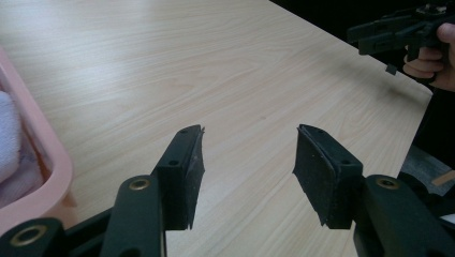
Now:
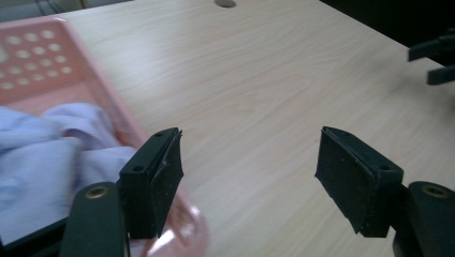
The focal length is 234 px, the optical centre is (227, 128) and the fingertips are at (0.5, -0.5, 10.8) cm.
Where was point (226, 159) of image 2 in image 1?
[156, 131]
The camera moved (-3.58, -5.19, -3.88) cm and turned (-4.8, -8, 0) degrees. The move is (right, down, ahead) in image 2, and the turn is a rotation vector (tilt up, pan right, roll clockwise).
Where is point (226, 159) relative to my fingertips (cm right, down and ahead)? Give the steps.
In image 1: (156, 131)
Lens distortion: small
Corrected for the turn = (156, 131) rotated by (4.8, 8, 0) degrees = (190, 112)
Disparity in y = 112 - 159 = -47 px
Pixels from centre = 112 - 128 = -16 px
Depth = (focal length * move down - pixels from centre * move ahead) / disparity = (234 * (-5.19) - (-16) * (-3.88)) / (-47) = (-1214.46 - 62.08) / (-47) = -1276.54 / (-47) = 27.2 cm
Right of the camera = (x - centre x) * depth / focal length = (226 - 227) * 27.2 / 234 = -0.1 cm
Down from the camera = (y - centre y) * depth / focal length = (159 - 128) * 27.2 / 234 = 3.6 cm
From the fingertips = (right, down, depth) - fingertips = (-0.1, 3.6, 27.2) - (0.5, -0.5, 10.8) = (-0.6, 4.1, 16.4) cm
Between the fingers? no
